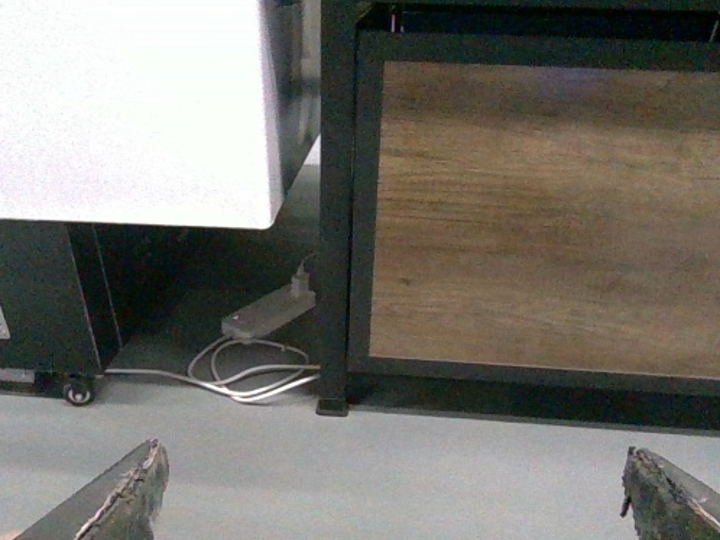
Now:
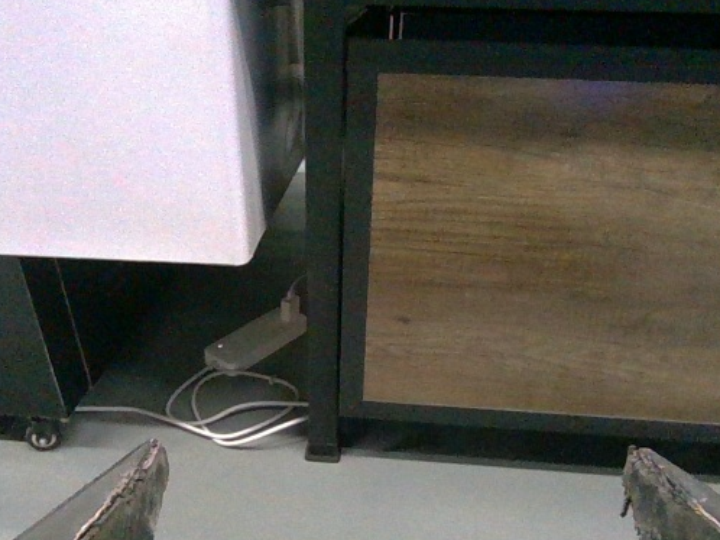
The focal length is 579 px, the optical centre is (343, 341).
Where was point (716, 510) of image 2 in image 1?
on the gripper
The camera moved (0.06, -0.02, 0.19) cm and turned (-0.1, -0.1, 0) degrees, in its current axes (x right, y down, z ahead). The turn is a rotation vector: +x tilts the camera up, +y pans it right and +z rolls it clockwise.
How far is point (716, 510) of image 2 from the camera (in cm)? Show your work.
In image 1: it moves with the camera, so can't triangulate
Depth ≈ 8.0 cm
